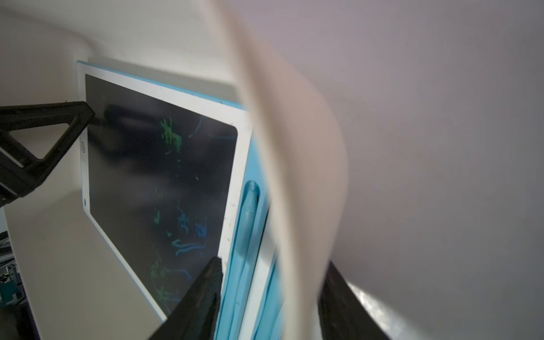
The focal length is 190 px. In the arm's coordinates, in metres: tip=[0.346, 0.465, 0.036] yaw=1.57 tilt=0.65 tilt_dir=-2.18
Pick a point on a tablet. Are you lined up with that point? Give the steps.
Tablet: pixel (165, 140)
Where the gripper would land if lowered vertically: (266, 271)
Error right in the image ≈ -0.078 m
Error up in the image ≈ 0.061 m
Image right, in the arm's axes = (cos(yaw), sin(yaw)) = (cos(1.57), sin(1.57)) = (0.001, 1.000)
Image up, in the arm's axes = (-sin(yaw), cos(yaw)) = (-1.000, 0.001)
Move = error right * image right + error up * image up = -0.078 * (0.001, 1.000) + 0.061 * (-1.000, 0.001) = (-0.061, -0.078) m
Target = tip + move = (0.346, 0.465) + (-0.061, -0.078) = (0.285, 0.387) m
Length of the move = sqrt((-0.061)^2 + (-0.078)^2) = 0.099 m
Lined up (within 0.02 m)? 0.099 >= 0.02, so no
